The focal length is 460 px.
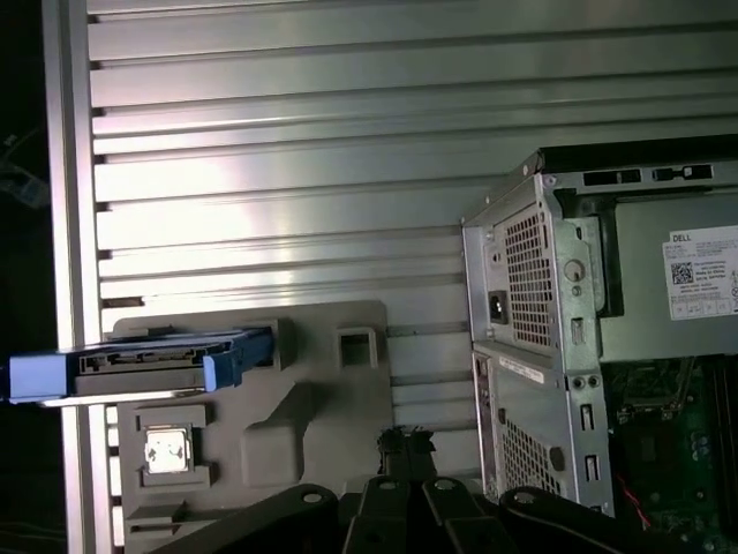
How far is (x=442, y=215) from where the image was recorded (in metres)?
0.374

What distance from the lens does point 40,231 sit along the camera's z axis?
1162 mm

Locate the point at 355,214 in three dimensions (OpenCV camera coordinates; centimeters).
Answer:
(-1.1, -5.6, 37.3)

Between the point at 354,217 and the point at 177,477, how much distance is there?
0.801 feet

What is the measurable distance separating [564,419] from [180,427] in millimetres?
276

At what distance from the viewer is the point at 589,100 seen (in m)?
0.379

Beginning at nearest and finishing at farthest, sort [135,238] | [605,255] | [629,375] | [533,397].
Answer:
[605,255] < [533,397] < [629,375] < [135,238]

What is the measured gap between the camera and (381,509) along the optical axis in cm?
10.2

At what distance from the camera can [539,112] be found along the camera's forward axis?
37.8 centimetres

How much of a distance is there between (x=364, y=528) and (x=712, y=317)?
0.688 ft

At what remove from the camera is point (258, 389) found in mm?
358

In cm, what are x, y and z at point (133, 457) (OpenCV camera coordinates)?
(-18.4, 13.6, 35.3)

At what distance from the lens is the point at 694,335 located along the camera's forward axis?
0.215 m

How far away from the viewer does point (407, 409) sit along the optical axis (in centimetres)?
36.7

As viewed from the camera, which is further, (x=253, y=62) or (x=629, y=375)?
(x=253, y=62)

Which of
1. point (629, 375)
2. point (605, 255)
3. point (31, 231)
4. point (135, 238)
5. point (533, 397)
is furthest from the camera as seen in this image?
point (31, 231)

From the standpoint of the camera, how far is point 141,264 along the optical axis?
37.0 centimetres

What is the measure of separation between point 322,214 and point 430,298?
11.2 cm

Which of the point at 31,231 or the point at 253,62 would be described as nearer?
the point at 253,62

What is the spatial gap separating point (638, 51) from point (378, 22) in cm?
22.1

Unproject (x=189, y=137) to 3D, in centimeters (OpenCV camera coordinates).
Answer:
(-14.8, -11.9, 37.4)

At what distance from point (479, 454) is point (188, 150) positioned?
34.2 centimetres
